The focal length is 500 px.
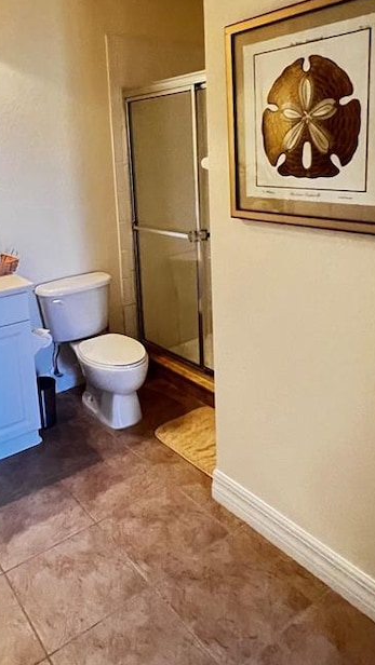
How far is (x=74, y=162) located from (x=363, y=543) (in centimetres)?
224

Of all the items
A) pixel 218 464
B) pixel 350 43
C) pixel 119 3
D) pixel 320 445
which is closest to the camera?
pixel 350 43

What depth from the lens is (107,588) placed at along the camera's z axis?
1839 millimetres

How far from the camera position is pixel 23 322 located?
92.0 inches

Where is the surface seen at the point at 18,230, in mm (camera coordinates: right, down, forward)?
(-921, -565, 2647)

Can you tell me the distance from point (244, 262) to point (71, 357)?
5.31ft

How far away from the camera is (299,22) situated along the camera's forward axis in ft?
4.22

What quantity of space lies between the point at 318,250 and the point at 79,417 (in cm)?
181

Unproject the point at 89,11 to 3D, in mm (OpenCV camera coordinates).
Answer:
(-548, -1798, 2526)

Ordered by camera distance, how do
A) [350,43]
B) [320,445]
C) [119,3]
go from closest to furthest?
[350,43] → [320,445] → [119,3]

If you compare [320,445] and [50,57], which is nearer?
[320,445]

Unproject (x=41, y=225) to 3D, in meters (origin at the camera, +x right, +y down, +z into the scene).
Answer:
(-0.82, -0.61, 2.73)

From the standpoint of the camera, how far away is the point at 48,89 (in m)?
2.52

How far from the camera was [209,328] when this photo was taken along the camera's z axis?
3.09 metres

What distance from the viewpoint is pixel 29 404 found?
2501mm

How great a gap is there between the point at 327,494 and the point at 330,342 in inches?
20.5

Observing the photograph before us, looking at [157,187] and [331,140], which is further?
[157,187]

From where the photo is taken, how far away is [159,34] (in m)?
2.83

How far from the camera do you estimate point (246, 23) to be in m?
1.40

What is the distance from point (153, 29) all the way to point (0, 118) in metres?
1.13

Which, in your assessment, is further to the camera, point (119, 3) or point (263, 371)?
point (119, 3)

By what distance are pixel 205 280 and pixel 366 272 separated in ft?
5.33

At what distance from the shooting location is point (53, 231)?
2.79 m
